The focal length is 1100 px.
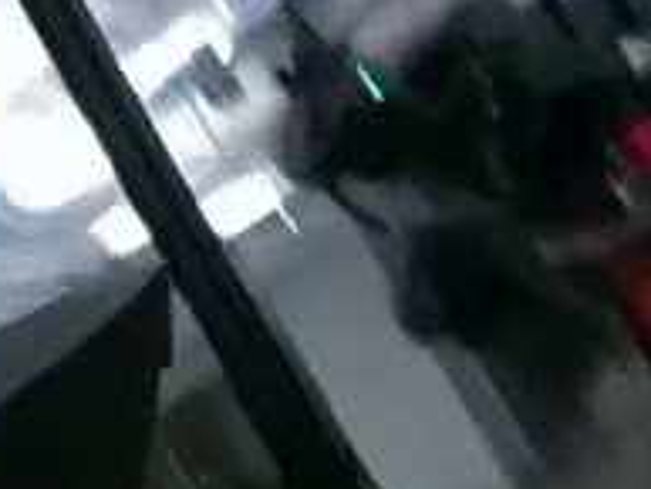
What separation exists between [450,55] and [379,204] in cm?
8.2

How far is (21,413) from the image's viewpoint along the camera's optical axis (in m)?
0.081

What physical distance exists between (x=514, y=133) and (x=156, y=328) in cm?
40.8

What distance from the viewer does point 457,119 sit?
522mm

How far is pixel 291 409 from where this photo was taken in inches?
31.51

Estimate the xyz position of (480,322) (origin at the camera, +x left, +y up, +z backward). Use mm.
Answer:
(-66, -32, -456)

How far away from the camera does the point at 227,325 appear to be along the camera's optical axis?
818 mm

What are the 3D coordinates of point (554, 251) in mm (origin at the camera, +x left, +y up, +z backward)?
(-100, -3, -467)

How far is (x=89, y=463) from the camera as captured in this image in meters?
0.092

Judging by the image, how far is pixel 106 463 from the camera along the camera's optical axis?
96mm

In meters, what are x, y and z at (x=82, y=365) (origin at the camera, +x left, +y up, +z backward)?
(0.019, -0.009, -0.090)

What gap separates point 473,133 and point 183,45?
420.1 cm

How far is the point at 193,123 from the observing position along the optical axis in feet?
15.613

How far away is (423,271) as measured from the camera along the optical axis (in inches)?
18.08

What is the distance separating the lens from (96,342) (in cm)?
9.2

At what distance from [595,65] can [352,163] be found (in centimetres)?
13.0
